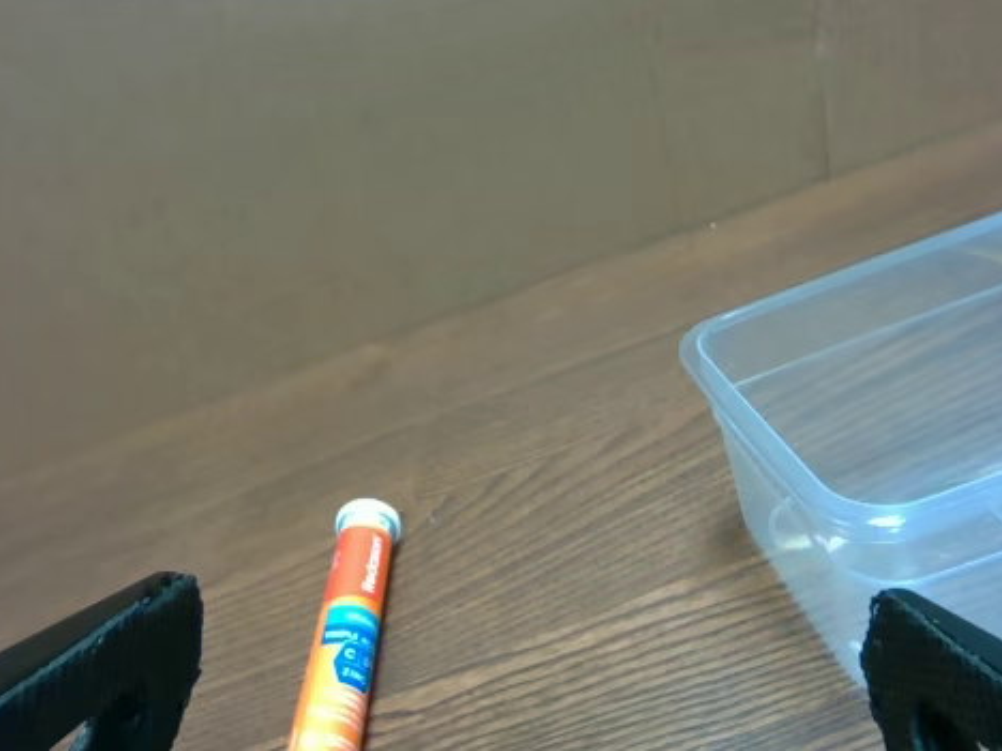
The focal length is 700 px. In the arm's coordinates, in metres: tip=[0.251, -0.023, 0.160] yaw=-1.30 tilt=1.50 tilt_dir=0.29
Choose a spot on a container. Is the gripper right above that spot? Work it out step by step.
Container: at (973, 461)
Where the gripper would land: below the image
Offset right in the image ~ 0.160 m
Offset up in the image ~ 0.184 m
Image right, in the arm's axes = (cos(yaw), sin(yaw)) = (cos(-1.30), sin(-1.30)) = (0.267, -0.964)
Image up, in the arm's axes = (-sin(yaw), cos(yaw)) = (0.964, 0.267)
Move = offset right * image right + offset up * image up = 0.160 * (0.267, -0.964) + 0.184 * (0.964, 0.267) = (0.220, -0.105) m
New position = tip + move = (0.251, -0.023) + (0.220, -0.105) = (0.471, -0.128) m
Distance to move = sqrt(0.220**2 + (-0.105)**2) = 0.244 m
Lined up (within 0.02 m)? 0.244 >= 0.02, so no
